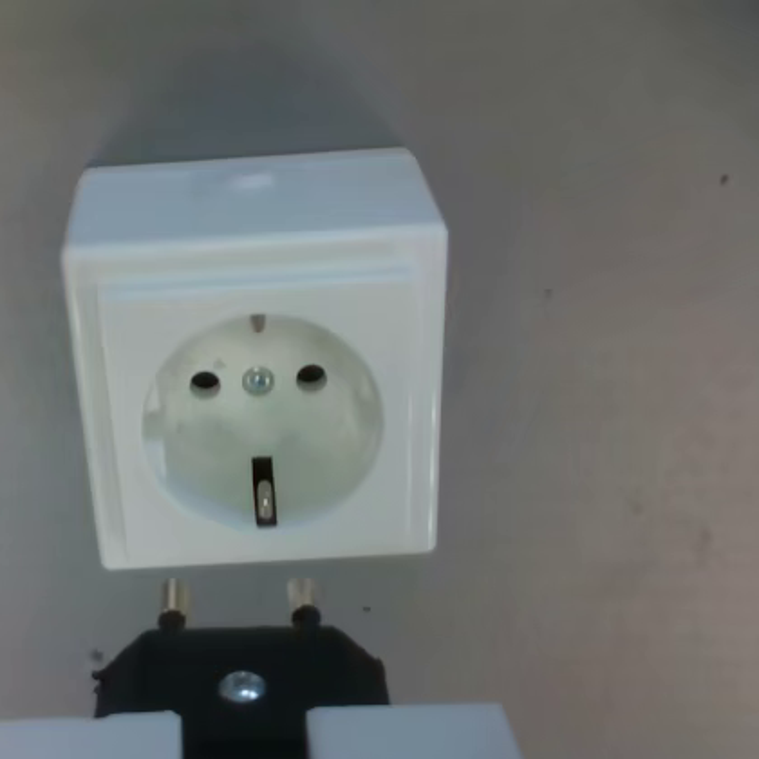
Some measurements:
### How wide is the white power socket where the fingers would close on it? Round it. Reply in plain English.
6 cm

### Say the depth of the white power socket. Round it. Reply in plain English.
Close to 19 cm.

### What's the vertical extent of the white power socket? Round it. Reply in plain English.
It stands 5 cm high.

